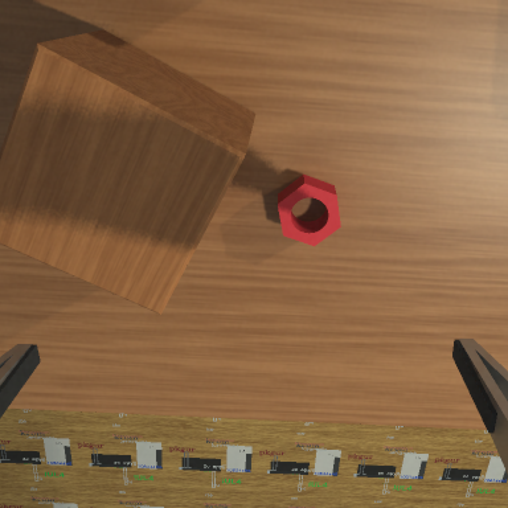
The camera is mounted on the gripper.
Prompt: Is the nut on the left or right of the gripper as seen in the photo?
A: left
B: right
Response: B: right

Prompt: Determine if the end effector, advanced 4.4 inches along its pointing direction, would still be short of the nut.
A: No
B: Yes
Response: A: No

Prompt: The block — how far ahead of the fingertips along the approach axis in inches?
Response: 0.8 inches

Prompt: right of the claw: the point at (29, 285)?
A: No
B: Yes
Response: A: No

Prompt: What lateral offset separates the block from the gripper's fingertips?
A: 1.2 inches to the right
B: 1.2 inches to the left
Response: B: 1.2 inches to the left

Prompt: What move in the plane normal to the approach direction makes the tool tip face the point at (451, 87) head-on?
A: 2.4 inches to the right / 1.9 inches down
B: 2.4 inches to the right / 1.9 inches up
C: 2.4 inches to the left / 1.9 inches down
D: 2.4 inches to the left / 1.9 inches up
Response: B: 2.4 inches to the right / 1.9 inches up

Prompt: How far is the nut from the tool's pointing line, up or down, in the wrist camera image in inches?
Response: 0.2 inches up

